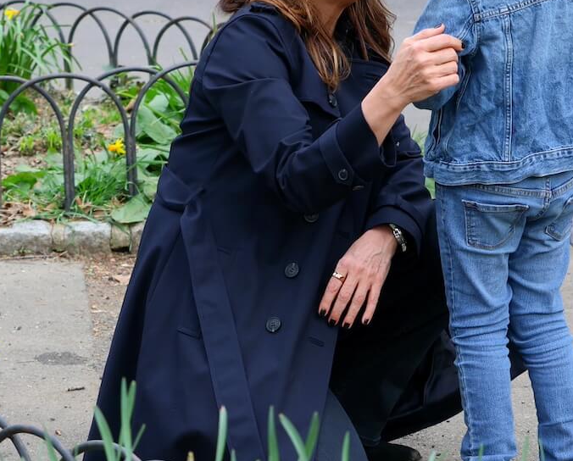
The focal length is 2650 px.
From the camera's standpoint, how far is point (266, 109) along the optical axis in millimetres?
5646

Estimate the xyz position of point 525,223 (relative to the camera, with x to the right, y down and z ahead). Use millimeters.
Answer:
(528, -16, 5851)

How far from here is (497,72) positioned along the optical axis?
18.5ft

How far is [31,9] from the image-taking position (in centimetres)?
1201

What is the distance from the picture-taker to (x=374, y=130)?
5433 millimetres

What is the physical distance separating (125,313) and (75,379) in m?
1.64

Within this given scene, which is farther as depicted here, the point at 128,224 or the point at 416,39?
the point at 128,224

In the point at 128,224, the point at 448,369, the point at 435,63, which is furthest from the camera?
the point at 128,224

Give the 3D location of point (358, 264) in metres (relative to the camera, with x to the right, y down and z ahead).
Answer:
(0.16, 0.08, 5.87)

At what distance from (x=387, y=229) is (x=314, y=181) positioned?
0.54 metres

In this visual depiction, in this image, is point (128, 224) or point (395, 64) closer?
point (395, 64)

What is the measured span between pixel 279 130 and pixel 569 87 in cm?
65

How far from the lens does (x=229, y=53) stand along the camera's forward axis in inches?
229

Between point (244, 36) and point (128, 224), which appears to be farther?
point (128, 224)

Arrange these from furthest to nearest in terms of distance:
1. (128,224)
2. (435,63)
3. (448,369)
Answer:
(128,224), (448,369), (435,63)

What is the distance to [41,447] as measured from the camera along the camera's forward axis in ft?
21.9

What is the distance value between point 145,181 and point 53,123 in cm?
147

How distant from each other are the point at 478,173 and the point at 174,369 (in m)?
0.79

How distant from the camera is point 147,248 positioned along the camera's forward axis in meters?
6.01

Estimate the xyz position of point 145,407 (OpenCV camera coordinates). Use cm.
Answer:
(-31, 39, 581)

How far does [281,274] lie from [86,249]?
3.66 m

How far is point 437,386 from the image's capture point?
639 cm

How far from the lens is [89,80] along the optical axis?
31.2 ft
